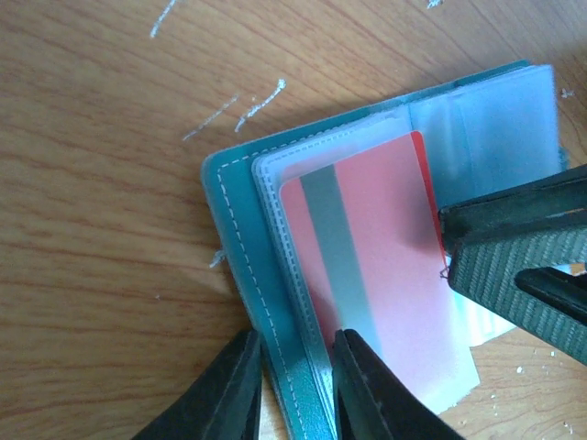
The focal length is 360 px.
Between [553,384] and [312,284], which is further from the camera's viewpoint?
[553,384]

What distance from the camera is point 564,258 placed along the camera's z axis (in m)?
0.084

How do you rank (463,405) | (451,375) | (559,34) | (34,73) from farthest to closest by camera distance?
(559,34) > (463,405) > (451,375) > (34,73)

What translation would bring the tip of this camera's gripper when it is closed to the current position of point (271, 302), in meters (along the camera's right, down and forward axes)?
(-0.006, -0.014, -0.004)

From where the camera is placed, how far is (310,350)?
95 millimetres

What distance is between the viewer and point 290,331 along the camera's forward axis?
0.094 metres

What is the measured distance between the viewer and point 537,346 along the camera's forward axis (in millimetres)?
199

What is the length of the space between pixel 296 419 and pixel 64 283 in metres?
0.069

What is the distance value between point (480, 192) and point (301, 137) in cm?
7.3

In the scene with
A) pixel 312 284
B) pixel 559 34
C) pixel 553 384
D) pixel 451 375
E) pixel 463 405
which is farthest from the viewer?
pixel 553 384

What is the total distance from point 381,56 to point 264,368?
0.103m

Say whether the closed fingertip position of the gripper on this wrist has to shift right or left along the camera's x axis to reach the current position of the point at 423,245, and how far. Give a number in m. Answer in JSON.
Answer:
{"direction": "right", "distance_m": 0.040}

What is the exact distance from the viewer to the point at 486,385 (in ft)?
0.562

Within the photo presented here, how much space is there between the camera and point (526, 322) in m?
0.092

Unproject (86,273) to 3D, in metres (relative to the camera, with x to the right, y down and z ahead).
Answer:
(-0.043, 0.011, 0.074)

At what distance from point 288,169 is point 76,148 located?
45 mm

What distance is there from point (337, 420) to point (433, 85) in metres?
0.116

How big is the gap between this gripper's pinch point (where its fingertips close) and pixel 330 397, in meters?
0.018

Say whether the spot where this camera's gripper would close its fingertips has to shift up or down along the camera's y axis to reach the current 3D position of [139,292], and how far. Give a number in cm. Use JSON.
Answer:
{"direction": "up", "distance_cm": 1.9}

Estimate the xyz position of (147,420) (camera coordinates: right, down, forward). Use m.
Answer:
(-0.034, 0.047, 0.084)

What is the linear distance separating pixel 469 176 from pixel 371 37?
0.057m

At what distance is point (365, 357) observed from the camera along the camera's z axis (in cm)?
7.4

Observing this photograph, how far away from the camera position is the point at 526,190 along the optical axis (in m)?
0.109

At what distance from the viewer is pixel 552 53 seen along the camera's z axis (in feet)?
0.589

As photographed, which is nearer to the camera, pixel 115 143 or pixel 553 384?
pixel 115 143

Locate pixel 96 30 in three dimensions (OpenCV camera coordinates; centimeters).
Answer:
(-3.9, -3.9, 7.2)

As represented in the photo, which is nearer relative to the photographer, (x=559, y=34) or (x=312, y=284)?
(x=312, y=284)
